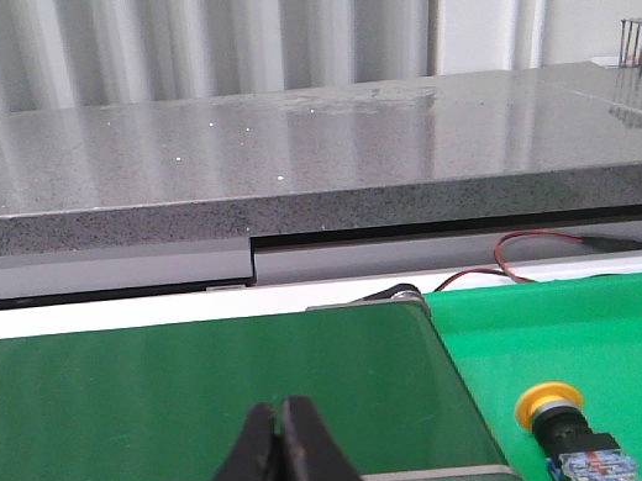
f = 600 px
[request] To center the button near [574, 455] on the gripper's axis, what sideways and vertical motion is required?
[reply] Move the gripper 5.2in right and 3.9in down.
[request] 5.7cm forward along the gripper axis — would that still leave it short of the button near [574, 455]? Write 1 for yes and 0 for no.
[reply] 1
